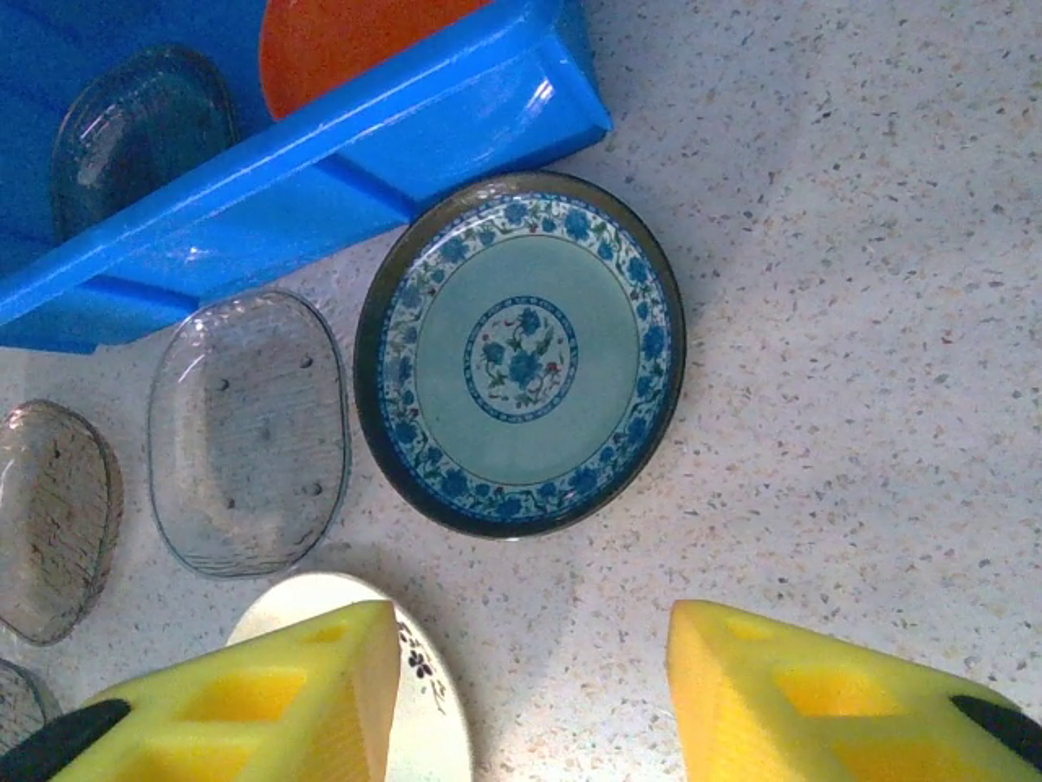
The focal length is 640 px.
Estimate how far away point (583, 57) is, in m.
0.234
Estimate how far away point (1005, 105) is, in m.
0.206
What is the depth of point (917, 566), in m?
0.205
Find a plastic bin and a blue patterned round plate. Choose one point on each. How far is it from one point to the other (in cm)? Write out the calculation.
Plastic bin: pixel (490, 96), depth ≈ 21.6 cm
Blue patterned round plate: pixel (518, 349), depth ≈ 27.2 cm
Offset across the image ≈ 8.3 cm
Depth offset = 27.2 − 21.6 = 5.6 cm
Distance = √(offset across the image² + depth offset²) = √(8.3² + 5.6²) = 10.0 cm
